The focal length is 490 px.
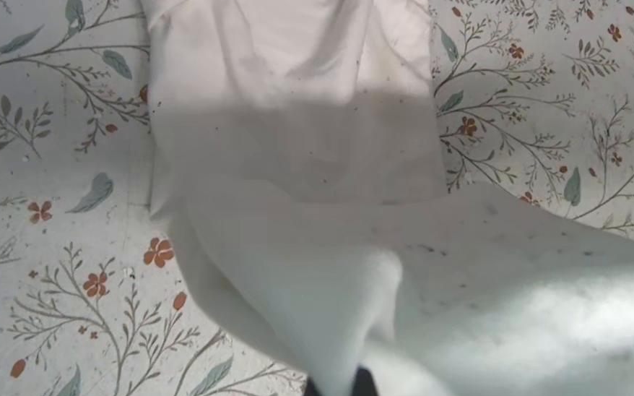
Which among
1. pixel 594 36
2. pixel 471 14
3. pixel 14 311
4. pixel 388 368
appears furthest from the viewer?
pixel 594 36

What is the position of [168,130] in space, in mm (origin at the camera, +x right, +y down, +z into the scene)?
(-90, -40, 298)

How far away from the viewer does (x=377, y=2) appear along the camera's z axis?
0.35 m

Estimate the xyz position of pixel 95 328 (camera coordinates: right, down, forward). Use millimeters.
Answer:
(-121, 64, 287)

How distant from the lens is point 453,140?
1.230 ft

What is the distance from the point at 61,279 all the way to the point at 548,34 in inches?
16.56

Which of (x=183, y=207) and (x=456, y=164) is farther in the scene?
(x=456, y=164)

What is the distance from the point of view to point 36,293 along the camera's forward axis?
28.0 cm

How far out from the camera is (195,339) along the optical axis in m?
0.30

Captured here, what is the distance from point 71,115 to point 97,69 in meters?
0.03

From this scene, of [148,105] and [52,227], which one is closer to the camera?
[52,227]

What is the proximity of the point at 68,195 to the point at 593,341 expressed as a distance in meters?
0.27

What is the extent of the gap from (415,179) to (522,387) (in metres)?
0.23

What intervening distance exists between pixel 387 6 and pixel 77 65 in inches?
8.57

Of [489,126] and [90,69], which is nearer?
[90,69]

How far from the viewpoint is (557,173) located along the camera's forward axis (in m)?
0.40

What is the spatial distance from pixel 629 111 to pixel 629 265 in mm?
348

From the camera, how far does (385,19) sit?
355 millimetres

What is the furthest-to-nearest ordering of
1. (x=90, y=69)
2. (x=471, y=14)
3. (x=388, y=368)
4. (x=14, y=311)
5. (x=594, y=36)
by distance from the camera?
(x=594, y=36) → (x=471, y=14) → (x=90, y=69) → (x=14, y=311) → (x=388, y=368)

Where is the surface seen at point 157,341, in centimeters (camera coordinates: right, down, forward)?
(-9.0, 7.3, 29.5)

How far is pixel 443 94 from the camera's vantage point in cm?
37.9

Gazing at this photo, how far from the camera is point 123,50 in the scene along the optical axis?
31.1 cm

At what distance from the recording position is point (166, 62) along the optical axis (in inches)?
11.80
